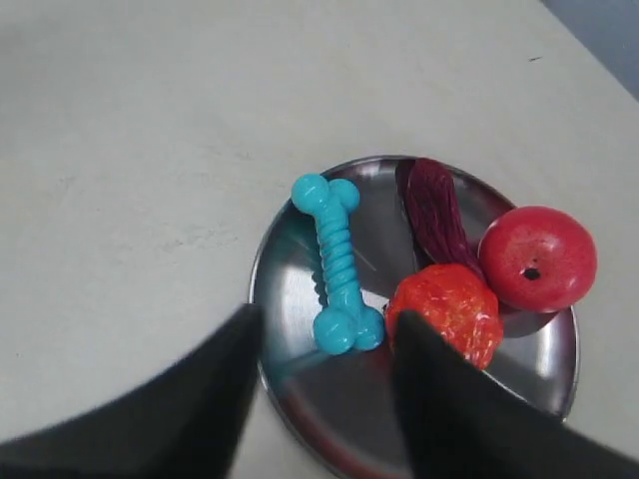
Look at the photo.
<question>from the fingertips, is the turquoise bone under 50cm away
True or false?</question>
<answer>true</answer>
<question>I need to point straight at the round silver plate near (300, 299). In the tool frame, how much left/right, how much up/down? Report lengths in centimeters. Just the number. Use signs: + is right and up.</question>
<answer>-1.3, -11.4</answer>
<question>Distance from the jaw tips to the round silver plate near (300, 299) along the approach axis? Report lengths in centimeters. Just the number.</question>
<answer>22.6</answer>
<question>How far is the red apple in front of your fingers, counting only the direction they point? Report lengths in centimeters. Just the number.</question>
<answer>22.2</answer>
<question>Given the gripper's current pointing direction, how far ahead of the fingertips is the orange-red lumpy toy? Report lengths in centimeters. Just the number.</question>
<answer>18.8</answer>
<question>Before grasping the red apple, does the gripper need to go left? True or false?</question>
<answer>false</answer>
